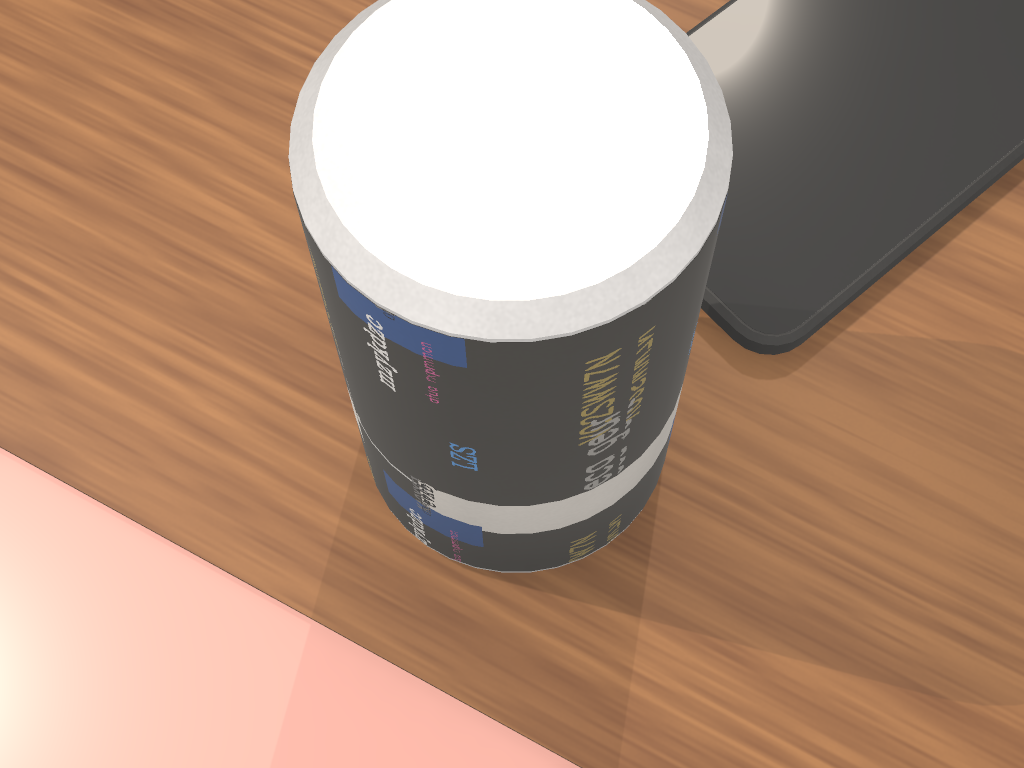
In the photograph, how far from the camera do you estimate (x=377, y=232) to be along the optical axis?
0.211 metres

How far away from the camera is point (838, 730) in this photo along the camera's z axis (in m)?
0.303

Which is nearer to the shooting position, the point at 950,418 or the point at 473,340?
the point at 473,340

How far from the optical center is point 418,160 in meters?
0.216

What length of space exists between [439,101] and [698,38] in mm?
159

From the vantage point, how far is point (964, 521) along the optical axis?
1.052ft

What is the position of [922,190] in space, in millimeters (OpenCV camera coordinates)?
(95, -45, 344)

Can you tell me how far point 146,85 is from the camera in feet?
1.208

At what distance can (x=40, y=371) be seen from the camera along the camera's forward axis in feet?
1.106

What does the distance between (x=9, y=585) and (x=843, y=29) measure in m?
0.232

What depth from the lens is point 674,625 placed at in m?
0.312

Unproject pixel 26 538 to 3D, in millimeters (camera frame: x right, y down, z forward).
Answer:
(-105, 33, 323)

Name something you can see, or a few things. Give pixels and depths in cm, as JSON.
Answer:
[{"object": "can", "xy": [512, 258], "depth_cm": 20.9}]

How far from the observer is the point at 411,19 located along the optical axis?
226mm

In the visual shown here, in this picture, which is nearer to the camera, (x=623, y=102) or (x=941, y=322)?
(x=623, y=102)

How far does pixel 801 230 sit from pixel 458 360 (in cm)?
14.7

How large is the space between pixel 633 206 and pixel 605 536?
0.111 meters

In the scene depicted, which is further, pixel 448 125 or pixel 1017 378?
pixel 1017 378
